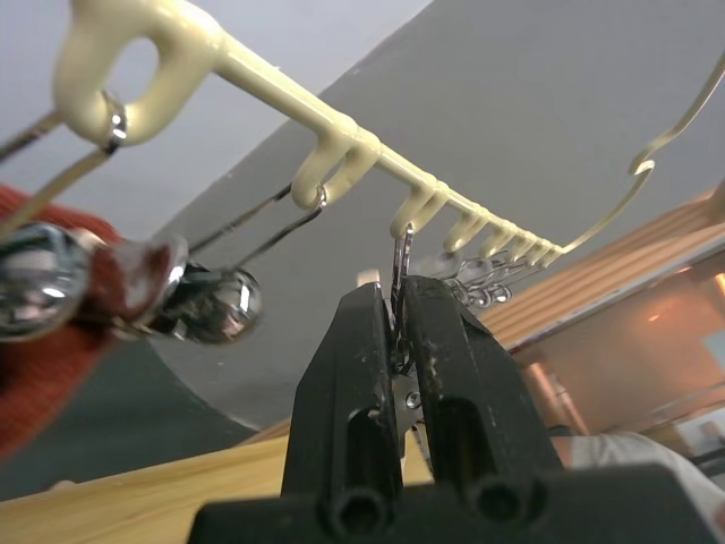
Compare the depth of point (449, 373) and point (317, 185); which is closer to the camera?
Point (449, 373).
Compare the depth of point (337, 324) and point (418, 213); which is closer to the camera?
Point (337, 324).
how far is point (317, 185) from point (337, 324) in real life
Round it.
4 cm.
Tell me the distance between point (171, 68) and point (418, 213). Round it.
7 cm.
Find the depth of point (171, 68). Round it.
7 cm.
What's the camera depth reading for point (434, 303)? Round it.
8 cm.
For the log: distance between point (162, 107) and point (434, 303)? Round it.
6 cm.
What depth does the camera see point (162, 107) at? Round it.
8 cm.
